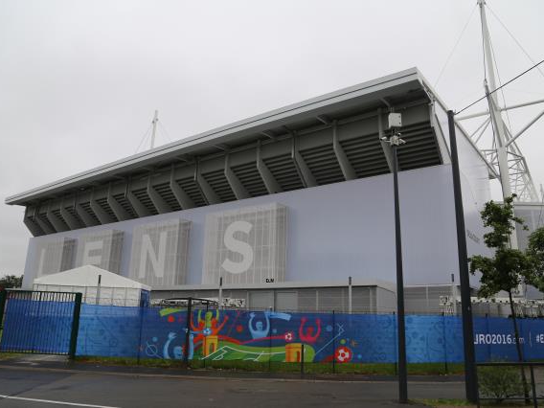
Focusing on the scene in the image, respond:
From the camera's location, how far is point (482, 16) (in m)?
42.8

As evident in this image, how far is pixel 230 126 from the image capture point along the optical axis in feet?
125

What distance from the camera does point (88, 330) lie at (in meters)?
18.8

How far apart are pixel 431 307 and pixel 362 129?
541 inches

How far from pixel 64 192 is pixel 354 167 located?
37.6 meters

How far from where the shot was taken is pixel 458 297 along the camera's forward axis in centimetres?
2825

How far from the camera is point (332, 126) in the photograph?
118 ft

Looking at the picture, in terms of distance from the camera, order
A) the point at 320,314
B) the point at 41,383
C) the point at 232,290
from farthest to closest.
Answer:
the point at 232,290 → the point at 320,314 → the point at 41,383

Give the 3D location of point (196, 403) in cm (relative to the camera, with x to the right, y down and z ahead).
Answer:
(-168, 446, 1041)

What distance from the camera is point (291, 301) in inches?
1256

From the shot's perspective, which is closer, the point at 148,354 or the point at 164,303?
the point at 148,354

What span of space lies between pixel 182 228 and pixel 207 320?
81.8 feet

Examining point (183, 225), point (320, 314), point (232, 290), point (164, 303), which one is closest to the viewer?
point (320, 314)

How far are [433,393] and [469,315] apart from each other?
3335 millimetres

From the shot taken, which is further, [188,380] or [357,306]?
[357,306]

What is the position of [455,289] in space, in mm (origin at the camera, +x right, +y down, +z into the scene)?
(10774, 5032, 27452)

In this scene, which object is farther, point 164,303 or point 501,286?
point 164,303

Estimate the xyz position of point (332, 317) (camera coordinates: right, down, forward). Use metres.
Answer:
(2.47, 4.60, 18.95)

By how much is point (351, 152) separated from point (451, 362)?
20.0 meters

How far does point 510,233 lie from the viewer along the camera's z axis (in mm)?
16191

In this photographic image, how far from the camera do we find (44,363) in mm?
17107

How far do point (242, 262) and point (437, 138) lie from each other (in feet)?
56.4

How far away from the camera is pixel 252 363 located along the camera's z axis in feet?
59.0
